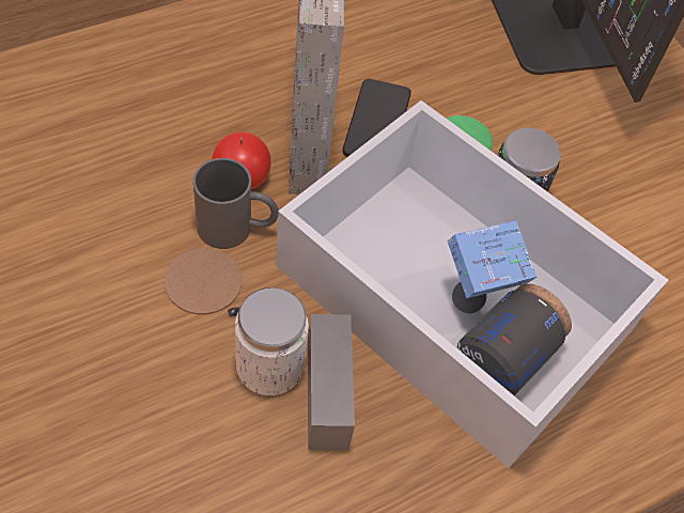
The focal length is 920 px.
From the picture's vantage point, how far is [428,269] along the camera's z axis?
3.939 feet

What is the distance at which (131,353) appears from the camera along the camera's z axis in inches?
43.39

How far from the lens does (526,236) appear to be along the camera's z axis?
3.938 feet

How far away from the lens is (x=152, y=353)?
110.4 centimetres

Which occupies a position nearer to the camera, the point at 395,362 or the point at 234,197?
the point at 395,362

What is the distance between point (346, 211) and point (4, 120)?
49.9 centimetres

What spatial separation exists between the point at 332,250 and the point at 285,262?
113 mm

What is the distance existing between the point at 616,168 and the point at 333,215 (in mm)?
428

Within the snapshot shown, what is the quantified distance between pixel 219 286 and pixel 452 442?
1.127 ft

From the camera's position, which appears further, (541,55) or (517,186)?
(541,55)

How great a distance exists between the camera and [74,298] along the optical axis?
1.136 metres

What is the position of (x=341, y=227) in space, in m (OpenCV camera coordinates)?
(-0.001, -0.039, 1.227)

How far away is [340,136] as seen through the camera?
1.317 m

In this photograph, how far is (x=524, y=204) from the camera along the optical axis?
45.85 inches

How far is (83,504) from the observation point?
39.26 inches

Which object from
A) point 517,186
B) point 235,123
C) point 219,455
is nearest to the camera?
point 219,455

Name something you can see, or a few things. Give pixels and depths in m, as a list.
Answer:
- jar (270, 341): 0.988 m
- box (491, 259): 1.086 m

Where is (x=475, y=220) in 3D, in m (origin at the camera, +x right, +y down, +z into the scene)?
(0.179, -0.048, 1.251)
